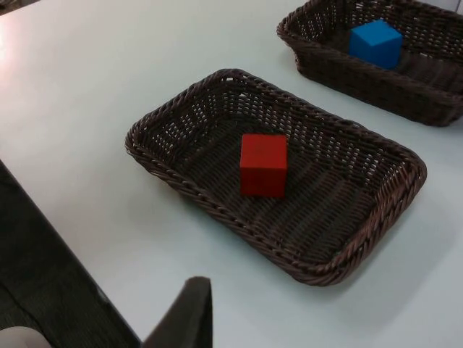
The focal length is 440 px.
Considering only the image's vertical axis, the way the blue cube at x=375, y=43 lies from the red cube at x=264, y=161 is up.
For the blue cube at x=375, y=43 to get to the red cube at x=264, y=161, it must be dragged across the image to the left.
